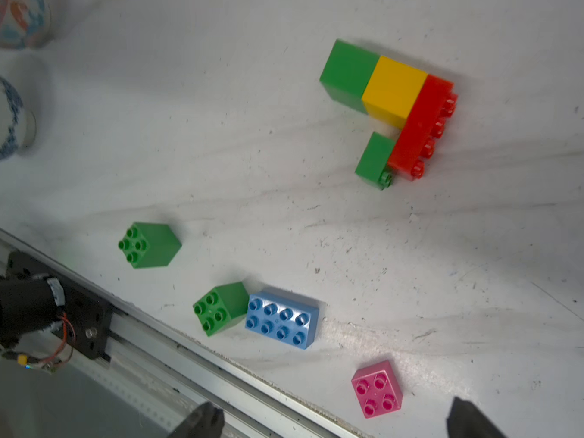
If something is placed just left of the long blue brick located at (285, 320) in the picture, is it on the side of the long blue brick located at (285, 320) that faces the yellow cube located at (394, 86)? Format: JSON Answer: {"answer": "no"}
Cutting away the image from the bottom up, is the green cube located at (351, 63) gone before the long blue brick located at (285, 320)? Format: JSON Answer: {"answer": "no"}
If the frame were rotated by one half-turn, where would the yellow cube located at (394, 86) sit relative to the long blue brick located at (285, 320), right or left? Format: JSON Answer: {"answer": "left"}
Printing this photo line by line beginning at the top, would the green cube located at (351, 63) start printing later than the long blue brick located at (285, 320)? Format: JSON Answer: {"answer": "no"}
